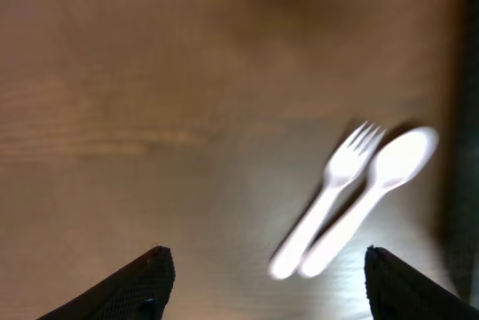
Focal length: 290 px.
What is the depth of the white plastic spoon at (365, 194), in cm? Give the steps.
Real span ~ 15.8 cm
Edge pixels: (302, 260), (431, 128)
Span in the image = sqrt((431 - 302)**2 + (260 - 128)**2) = 185 px
Distance = focal length * real span / span in the image = 290 * 15.8 / 185 = 24.8 cm
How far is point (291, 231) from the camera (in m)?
0.263
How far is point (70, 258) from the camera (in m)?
0.307
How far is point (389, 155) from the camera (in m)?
0.230
